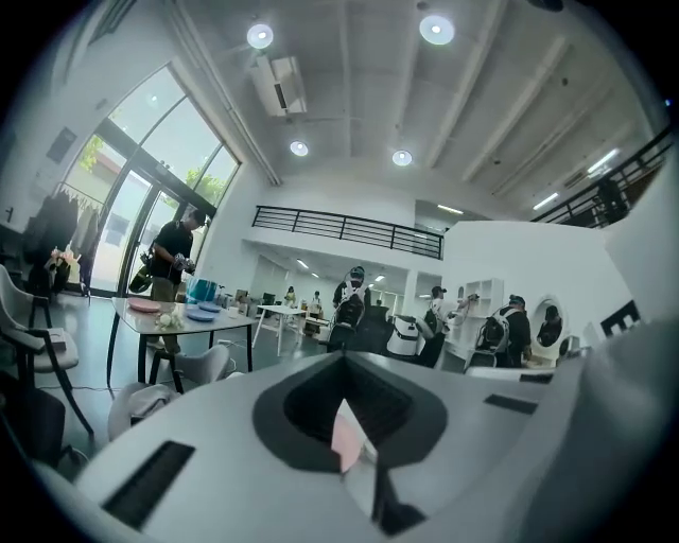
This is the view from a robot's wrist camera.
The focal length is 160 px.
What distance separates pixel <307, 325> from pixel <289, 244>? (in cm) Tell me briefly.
Measured point to point, pixel <307, 325> and pixel <289, 244> are 238.9 centimetres apart.
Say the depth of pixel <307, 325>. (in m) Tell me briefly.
In camera coordinates, pixel <307, 325> has a depth of 4.402 metres.
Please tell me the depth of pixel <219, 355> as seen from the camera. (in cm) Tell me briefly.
Measured from the camera, pixel <219, 355> is 55.6 centimetres away.
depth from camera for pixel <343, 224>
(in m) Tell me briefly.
The distance between the lens and pixel <343, 224> is 4.611 metres.
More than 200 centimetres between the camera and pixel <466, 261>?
Yes.
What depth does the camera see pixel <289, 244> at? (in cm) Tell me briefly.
Measured from the camera, pixel <289, 244> is 453.1 centimetres away.
